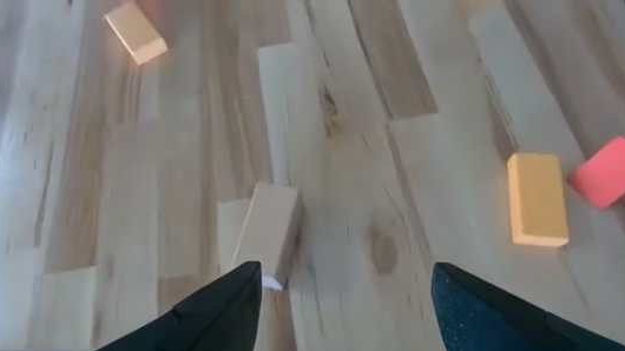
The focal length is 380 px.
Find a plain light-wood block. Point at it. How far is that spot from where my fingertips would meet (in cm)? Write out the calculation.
Where the fingertips would meet: pixel (354, 282), depth ≈ 11.0 cm
Plain light-wood block: pixel (139, 35), depth ≈ 33.6 cm
Forward = object depth - fingertip depth = 33.6 - 11.0 = 22.6 cm
Right of the fingertips ≈ -16.9 cm
Down from the fingertips ≈ -17.9 cm
Total distance = sqrt(forward^2 + right^2 + down^2) = sqrt(22.6^2 + (-16.9)^2 + (-17.9)^2) = 33.4 cm
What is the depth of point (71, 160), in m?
0.30
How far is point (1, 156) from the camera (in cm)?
31.1
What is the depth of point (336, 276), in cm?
25.0
